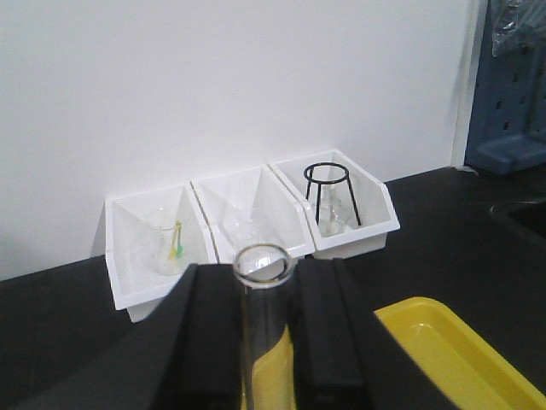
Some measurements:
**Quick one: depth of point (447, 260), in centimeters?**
It's about 71.6 centimetres away.

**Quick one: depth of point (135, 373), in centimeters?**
It's about 6.9 centimetres away.

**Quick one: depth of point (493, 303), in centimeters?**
It's about 62.4 centimetres away.

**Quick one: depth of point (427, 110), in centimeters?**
It's about 92.2 centimetres away.

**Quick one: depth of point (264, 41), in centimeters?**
It's about 73.5 centimetres away.

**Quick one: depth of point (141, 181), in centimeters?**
It's about 77.0 centimetres away.

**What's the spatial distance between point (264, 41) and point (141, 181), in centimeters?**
Somewhere around 33.5 centimetres.

